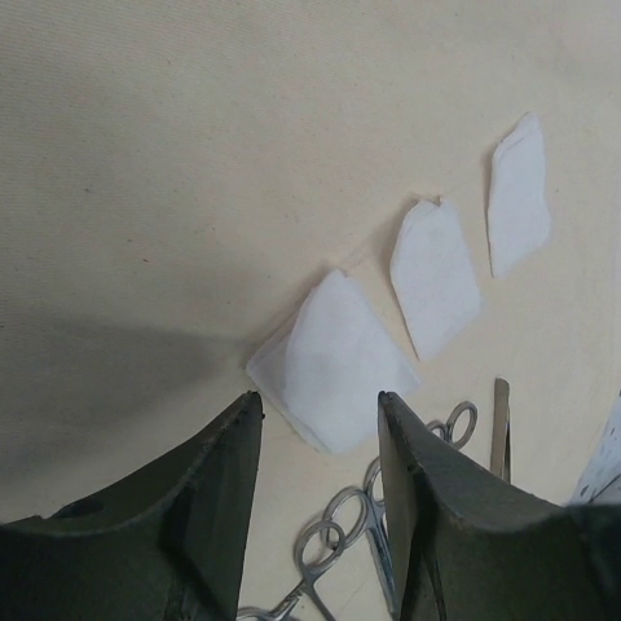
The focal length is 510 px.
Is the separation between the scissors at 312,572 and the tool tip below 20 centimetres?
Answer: Yes.
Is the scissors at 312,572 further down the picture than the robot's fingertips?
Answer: Yes.
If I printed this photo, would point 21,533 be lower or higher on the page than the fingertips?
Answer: Lower.
